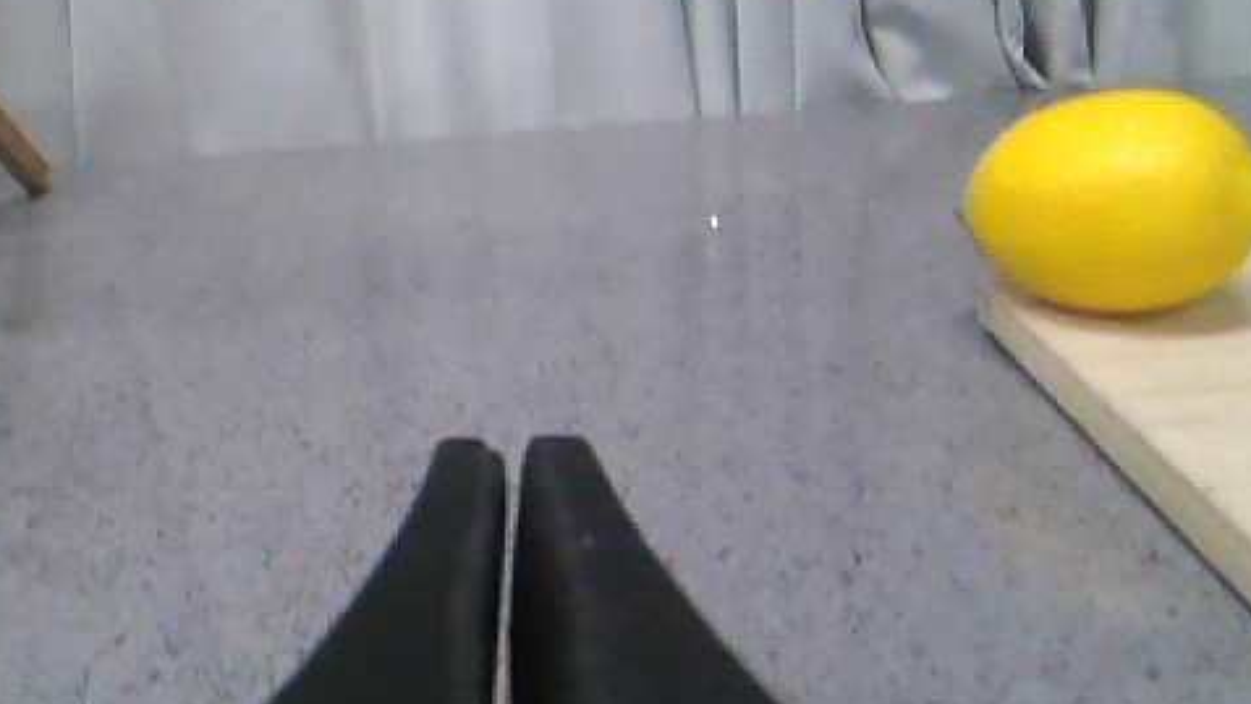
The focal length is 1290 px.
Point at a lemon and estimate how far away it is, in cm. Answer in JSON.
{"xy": [1121, 200], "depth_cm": 37.4}
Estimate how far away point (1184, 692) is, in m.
0.27
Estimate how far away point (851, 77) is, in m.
0.78
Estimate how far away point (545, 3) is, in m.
0.77
